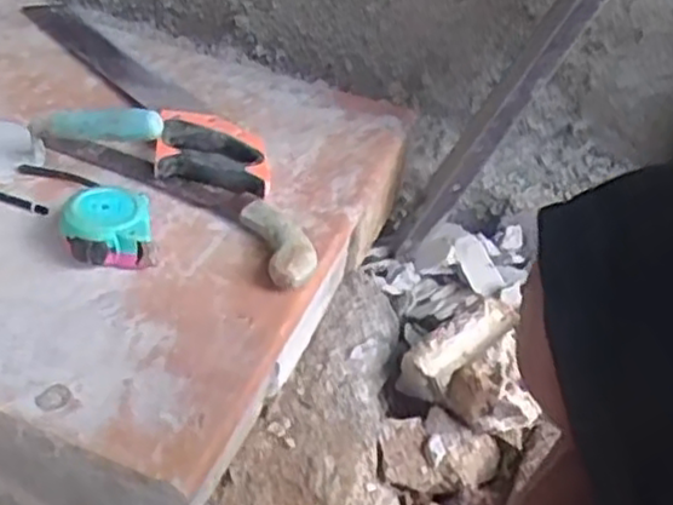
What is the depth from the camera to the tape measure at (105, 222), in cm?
72.6
